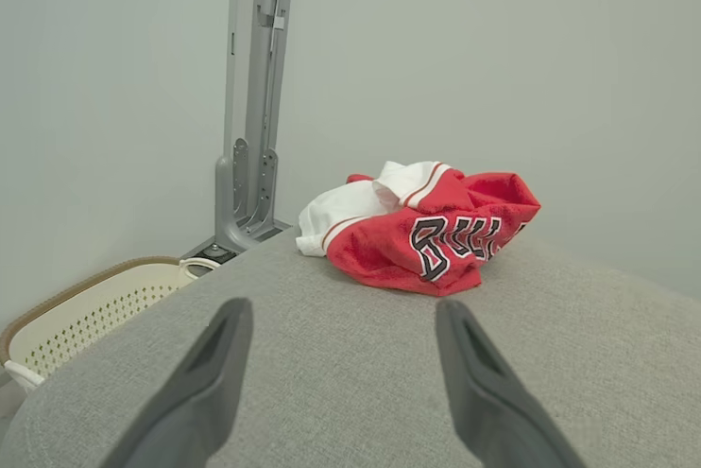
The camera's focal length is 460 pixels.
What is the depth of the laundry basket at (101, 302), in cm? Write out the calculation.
Physical span: about 27.2 cm
Edge pixels: (3, 367), (170, 257)
Span in the image = sqrt((170 - 3)^2 + (367 - 257)^2) = 200 px
Distance from the camera = focal length * physical span / span in the image = 460 * 27.2 / 200 = 62.6 cm
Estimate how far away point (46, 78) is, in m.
0.476
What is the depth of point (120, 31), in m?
0.528
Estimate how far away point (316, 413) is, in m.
0.255
